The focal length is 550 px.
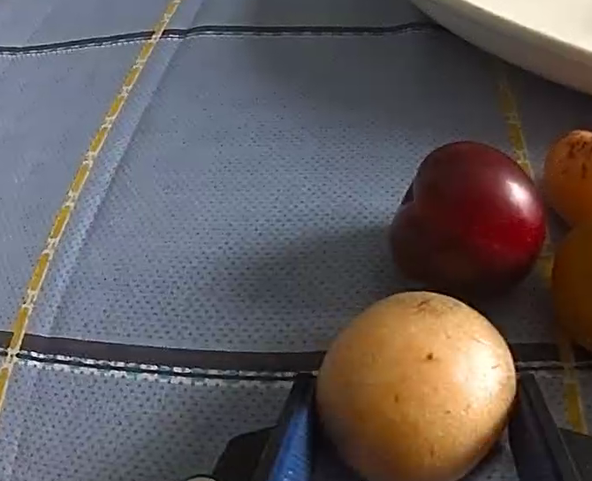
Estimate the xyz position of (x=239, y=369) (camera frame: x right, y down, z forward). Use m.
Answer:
(-0.015, 0.033, 0.137)

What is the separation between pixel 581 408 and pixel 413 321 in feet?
0.183

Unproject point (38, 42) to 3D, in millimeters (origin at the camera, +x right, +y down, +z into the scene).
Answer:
(-144, -104, 258)

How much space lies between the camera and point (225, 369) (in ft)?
0.451

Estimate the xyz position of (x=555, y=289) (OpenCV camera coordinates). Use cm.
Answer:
(6.5, 1.2, 12.5)

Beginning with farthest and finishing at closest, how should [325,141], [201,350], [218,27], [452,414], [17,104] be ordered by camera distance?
1. [218,27]
2. [17,104]
3. [325,141]
4. [201,350]
5. [452,414]

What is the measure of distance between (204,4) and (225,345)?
197 millimetres

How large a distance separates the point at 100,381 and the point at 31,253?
58 millimetres

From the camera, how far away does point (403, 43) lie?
227 mm

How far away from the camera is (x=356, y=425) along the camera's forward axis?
0.100m

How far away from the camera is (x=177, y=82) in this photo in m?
0.220

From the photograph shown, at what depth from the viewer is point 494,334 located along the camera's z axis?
108mm

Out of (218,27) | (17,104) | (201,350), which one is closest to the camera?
(201,350)

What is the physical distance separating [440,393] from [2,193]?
174mm

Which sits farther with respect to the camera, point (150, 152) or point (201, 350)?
point (150, 152)

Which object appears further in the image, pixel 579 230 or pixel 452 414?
pixel 579 230

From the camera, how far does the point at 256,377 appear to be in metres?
0.135

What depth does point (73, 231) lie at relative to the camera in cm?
17.2

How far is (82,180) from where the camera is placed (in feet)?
0.614

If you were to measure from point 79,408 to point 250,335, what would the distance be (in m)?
0.051

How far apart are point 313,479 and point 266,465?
0.033 meters

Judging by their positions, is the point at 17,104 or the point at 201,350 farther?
the point at 17,104

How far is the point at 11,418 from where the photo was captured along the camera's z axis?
0.432ft
